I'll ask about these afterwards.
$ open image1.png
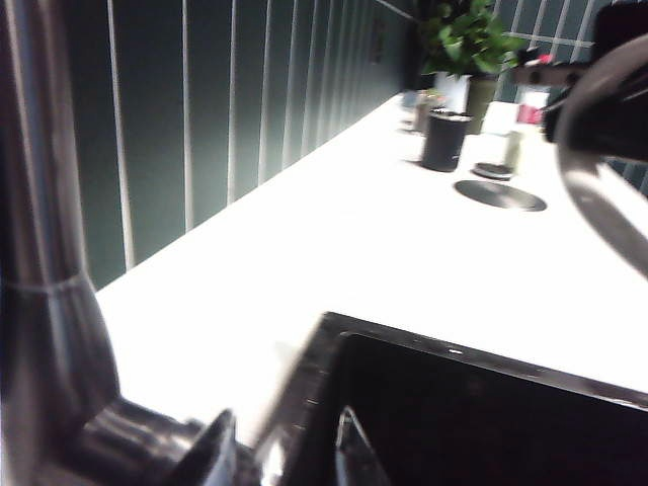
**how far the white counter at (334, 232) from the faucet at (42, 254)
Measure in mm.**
448

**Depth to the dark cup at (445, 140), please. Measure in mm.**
877

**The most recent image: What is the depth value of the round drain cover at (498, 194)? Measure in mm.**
804

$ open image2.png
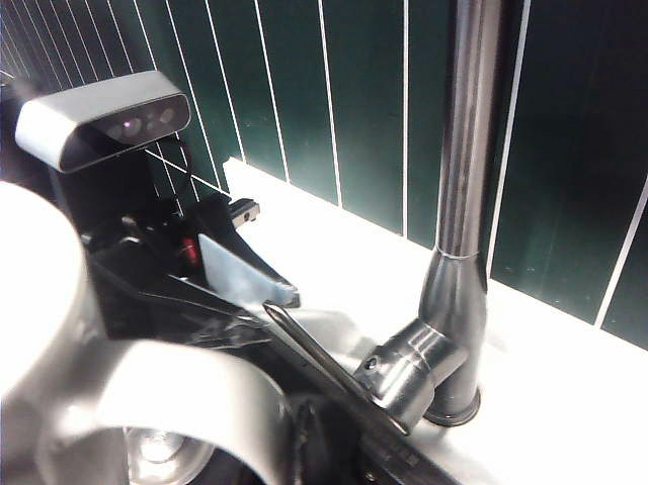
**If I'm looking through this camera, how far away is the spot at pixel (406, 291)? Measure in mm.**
394

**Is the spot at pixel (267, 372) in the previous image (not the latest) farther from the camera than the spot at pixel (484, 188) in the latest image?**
yep

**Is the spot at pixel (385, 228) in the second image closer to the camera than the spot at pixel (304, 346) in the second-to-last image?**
nope

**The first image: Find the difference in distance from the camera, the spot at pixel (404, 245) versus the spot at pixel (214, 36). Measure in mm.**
191

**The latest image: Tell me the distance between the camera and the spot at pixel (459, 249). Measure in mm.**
246

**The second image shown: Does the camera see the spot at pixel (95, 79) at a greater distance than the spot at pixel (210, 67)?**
yep

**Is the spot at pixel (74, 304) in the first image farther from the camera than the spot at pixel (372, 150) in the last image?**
nope

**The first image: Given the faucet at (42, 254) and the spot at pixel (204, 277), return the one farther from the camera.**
spot at pixel (204, 277)

